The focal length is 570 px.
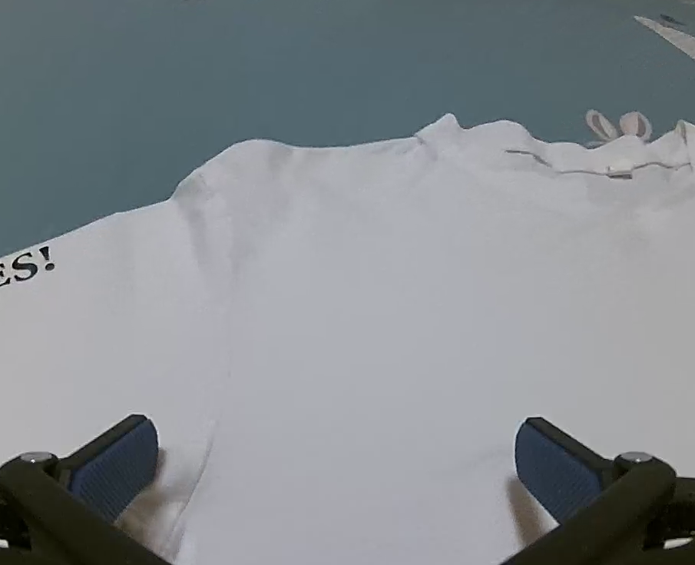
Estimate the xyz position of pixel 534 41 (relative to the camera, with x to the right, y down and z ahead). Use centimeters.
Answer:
(15.9, -20.5, 43.8)

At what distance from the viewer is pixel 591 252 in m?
0.234

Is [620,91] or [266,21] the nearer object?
[620,91]

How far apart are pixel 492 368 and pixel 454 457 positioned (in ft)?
0.125

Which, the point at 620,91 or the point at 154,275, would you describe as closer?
the point at 154,275

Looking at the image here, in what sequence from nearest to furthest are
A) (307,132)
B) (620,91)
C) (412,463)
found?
(412,463) → (307,132) → (620,91)

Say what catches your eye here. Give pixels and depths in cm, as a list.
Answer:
- white long-sleeved shirt [421,307]: 20.5 cm
- bed [344,23]: 43.5 cm

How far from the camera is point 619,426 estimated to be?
170mm

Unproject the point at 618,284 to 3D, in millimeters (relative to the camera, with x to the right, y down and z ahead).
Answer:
(113, 1, 220)

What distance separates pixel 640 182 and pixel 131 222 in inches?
10.17

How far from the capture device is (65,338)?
18.2 centimetres

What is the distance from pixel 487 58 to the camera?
396mm

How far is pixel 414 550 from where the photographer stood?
0.139m

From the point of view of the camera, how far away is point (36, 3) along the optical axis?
20.49 inches

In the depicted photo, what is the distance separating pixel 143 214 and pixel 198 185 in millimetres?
27

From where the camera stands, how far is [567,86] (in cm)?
37.0

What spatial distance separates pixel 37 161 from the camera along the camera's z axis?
0.275 m

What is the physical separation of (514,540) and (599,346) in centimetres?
8.5
